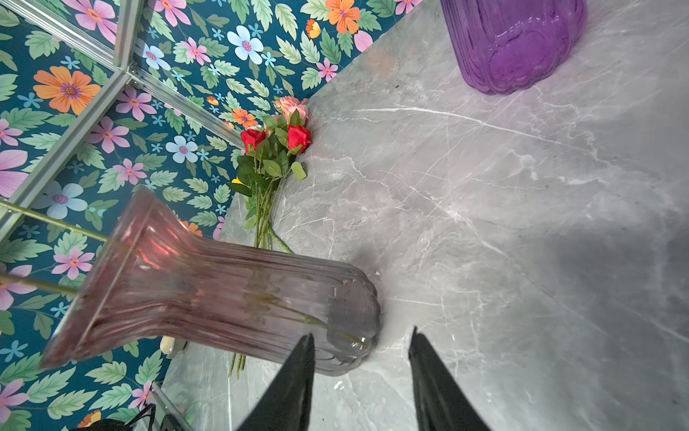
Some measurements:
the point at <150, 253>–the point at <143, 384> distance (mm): 794
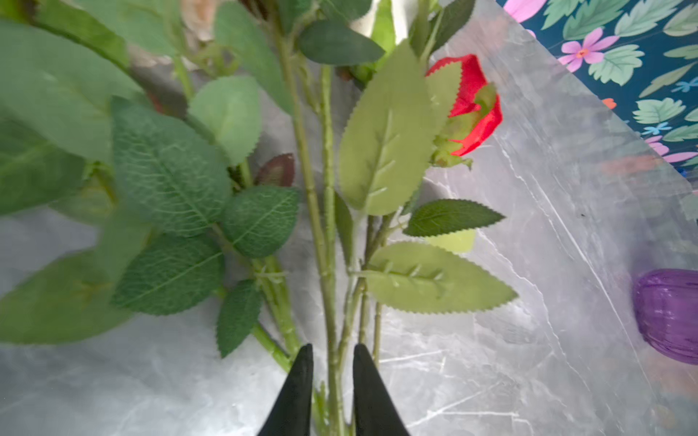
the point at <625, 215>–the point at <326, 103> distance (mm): 465
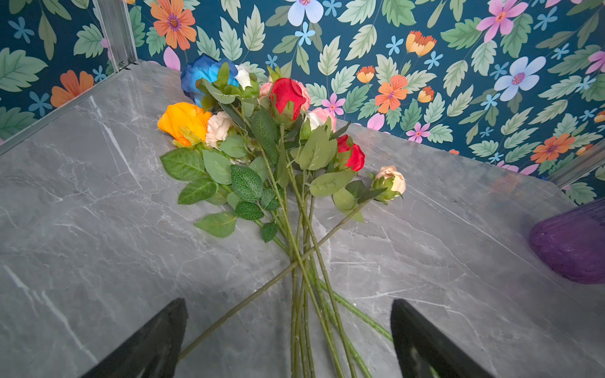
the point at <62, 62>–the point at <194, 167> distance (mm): 304
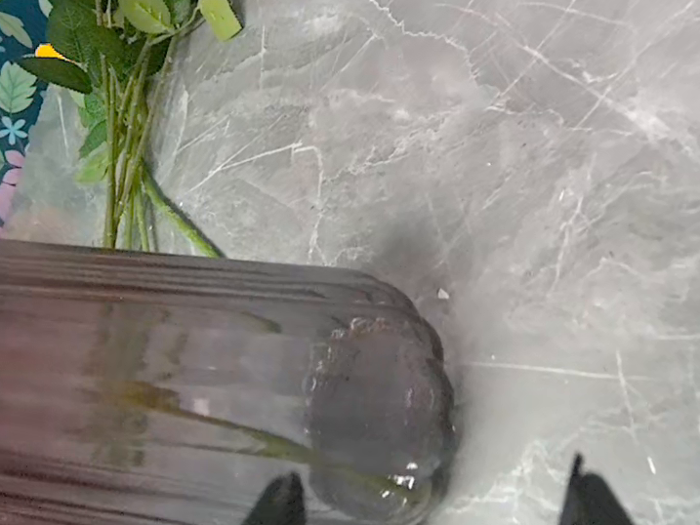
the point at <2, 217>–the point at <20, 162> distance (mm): 66
